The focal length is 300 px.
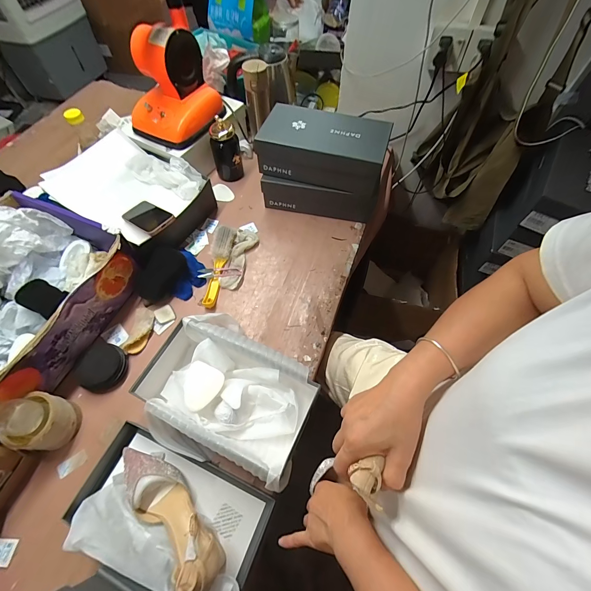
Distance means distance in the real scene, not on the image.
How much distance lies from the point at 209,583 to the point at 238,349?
1.061ft

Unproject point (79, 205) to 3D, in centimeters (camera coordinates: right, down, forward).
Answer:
(-52.0, -21.7, 73.1)

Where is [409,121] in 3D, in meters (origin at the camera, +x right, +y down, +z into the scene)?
(0.339, -0.516, 0.898)

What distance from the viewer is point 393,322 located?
43.62 inches

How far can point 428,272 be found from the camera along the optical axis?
4.372 ft

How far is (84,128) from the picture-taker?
77.4 centimetres

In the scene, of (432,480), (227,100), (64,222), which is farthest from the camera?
(227,100)

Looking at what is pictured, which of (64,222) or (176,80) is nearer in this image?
(64,222)

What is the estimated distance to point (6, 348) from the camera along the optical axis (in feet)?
1.941

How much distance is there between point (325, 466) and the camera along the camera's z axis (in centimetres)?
45.1

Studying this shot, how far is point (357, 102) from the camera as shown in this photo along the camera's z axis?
0.908 metres

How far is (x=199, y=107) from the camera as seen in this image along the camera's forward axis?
787 mm

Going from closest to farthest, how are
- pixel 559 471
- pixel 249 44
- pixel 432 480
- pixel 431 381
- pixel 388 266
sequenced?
pixel 559 471, pixel 432 480, pixel 431 381, pixel 249 44, pixel 388 266

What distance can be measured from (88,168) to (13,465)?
654mm

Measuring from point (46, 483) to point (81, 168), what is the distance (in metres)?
0.690

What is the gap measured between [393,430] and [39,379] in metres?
0.632

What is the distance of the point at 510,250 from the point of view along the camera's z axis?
2.541 feet

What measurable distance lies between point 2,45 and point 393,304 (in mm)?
2733

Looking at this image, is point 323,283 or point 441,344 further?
point 323,283

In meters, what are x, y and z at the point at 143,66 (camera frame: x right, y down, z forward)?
(-0.368, -0.555, 0.733)

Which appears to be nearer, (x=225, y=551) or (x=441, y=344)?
(x=441, y=344)

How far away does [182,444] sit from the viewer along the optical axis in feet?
1.751

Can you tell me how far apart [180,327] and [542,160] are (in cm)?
95.2
